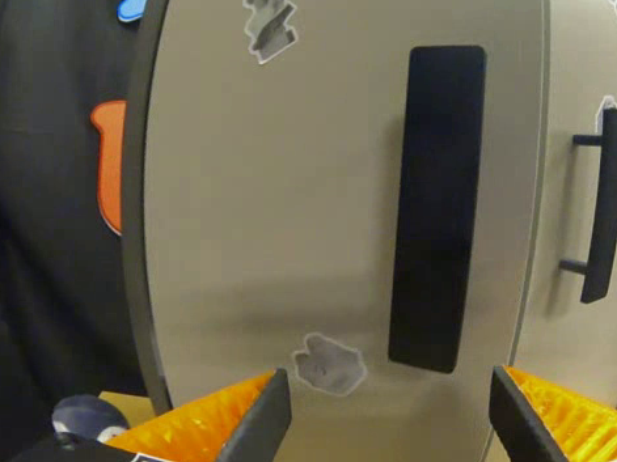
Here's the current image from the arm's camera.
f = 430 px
1. Check: the surface at <114, 246> nearer than 400 millimetres to camera? (Y/N)
N
2. The surface at <113, 155> — depth? Tell me briefly.
Somewhere near 854 millimetres.
3. What's the distance between the surface at <83, 279> and the surface at <91, 355>? Tell me briefly.
Just about 232 millimetres.
4. Is the surface at <83, 279> nearer to the camera than the surface at <113, 446>, or the other way round? Tell me briefly.
The surface at <113, 446> sits closer.
5. How much is the distance from the surface at <114, 246> to the surface at <113, 446>? Tell me briefly.
~896 millimetres
6. The surface at <91, 355> — depth? Tell me briefly.
It's roughly 930 millimetres from the lens.
7. Is the surface at <550, 427> nearer to the camera than the surface at <83, 178>, or the other way round? Tell me briefly.
The surface at <550, 427> is nearer.
8. How far is the surface at <113, 155> located from the surface at <83, 178>? Tell me briefly.
Straight line: 93 millimetres.
